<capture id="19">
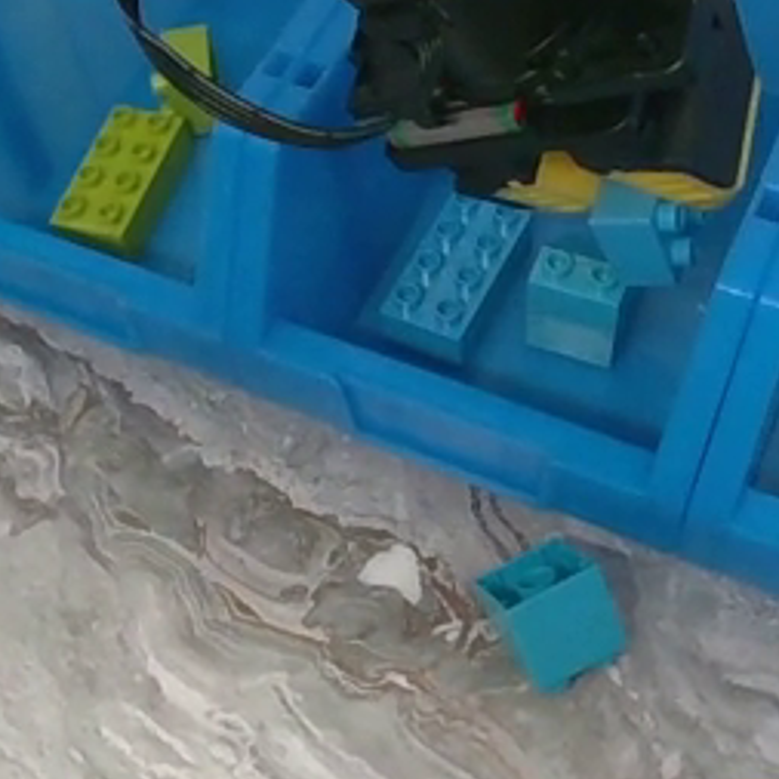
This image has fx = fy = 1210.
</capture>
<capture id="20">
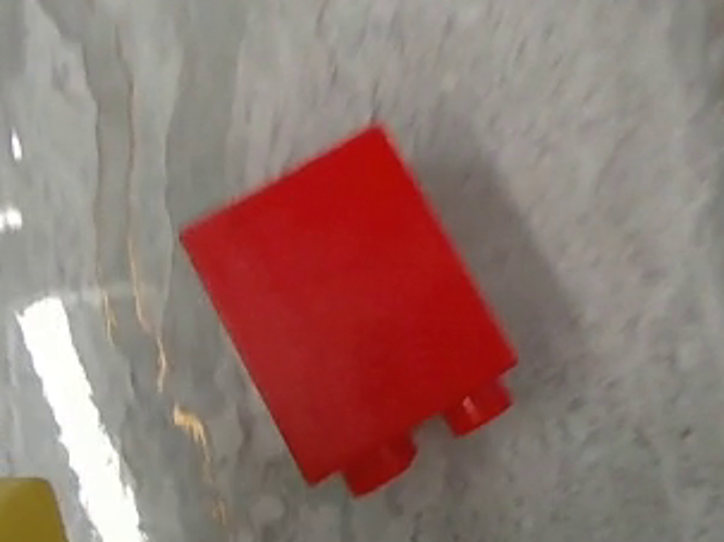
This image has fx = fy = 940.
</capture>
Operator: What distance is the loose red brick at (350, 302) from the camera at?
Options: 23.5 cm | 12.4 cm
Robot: 12.4 cm
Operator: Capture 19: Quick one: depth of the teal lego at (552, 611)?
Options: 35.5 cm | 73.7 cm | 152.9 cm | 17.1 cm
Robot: 35.5 cm
